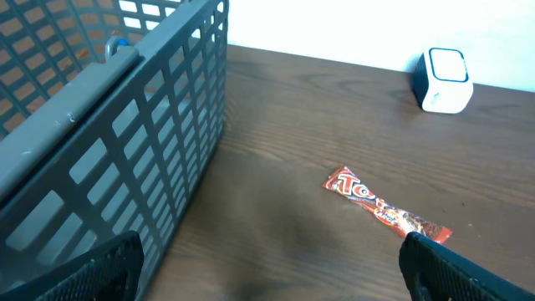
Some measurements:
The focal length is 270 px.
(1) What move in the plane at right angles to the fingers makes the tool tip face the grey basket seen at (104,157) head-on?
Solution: 9.4 cm to the left and 0.0 cm up, then it's aligned.
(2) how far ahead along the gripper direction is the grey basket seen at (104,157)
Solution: About 6.7 cm, forward only.
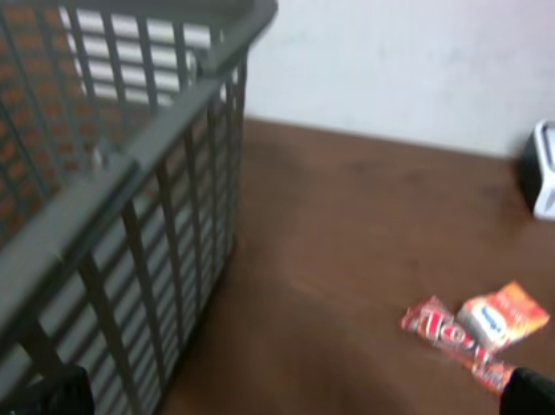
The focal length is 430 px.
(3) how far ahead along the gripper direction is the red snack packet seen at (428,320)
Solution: About 28.0 cm, forward only.
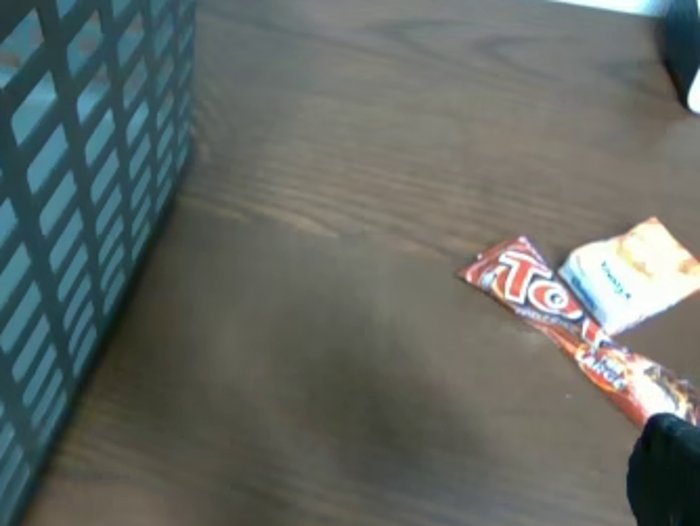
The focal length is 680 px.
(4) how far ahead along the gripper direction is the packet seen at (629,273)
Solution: About 27.7 cm, forward only.
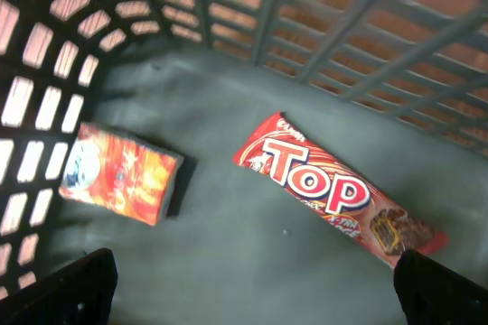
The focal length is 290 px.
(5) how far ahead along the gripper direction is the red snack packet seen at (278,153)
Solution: About 13.0 cm, forward only.
